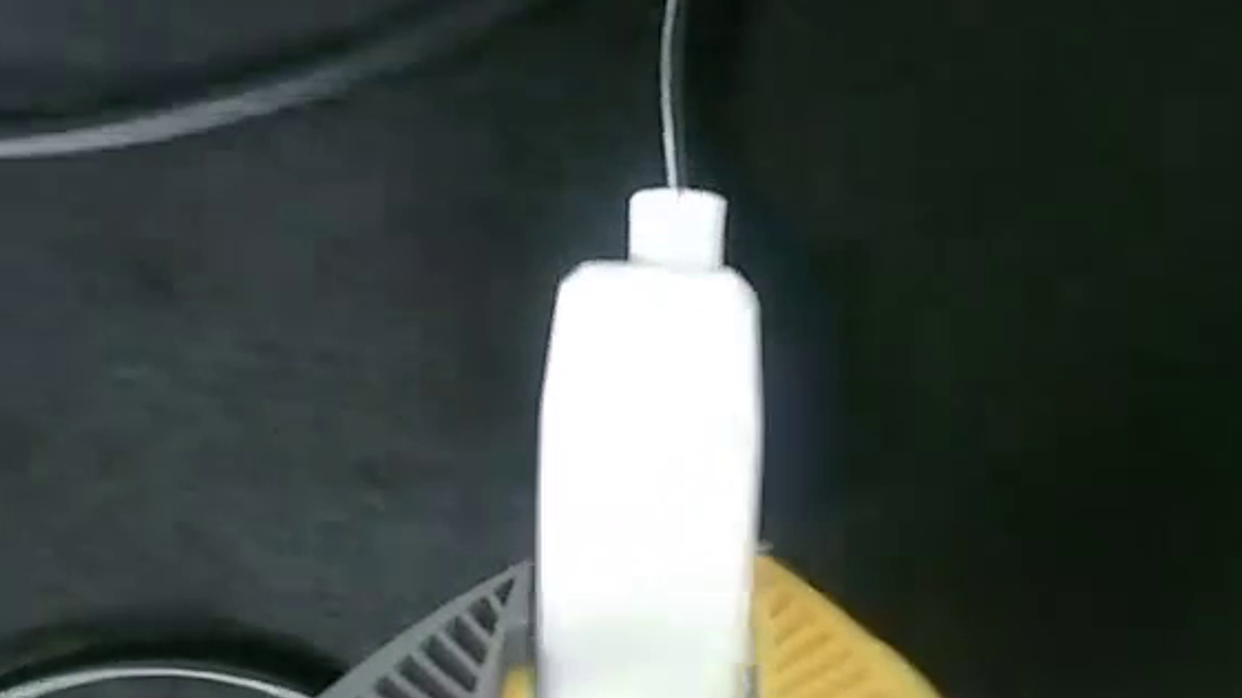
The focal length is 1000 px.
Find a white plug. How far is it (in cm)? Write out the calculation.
Position in the image: (648, 422)
Edges: (539, 470), (758, 475)
Apparent size = sqrt((758 - 539)^2 + (475 - 470)^2) = 219 px
Physical size ≈ 2.4 cm
Depth = focal length * physical size / apparent size = 1000 * 2.4 / 219 = 11.0 cm
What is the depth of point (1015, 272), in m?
0.113
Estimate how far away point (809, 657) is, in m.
0.107
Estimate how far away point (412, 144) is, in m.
0.108
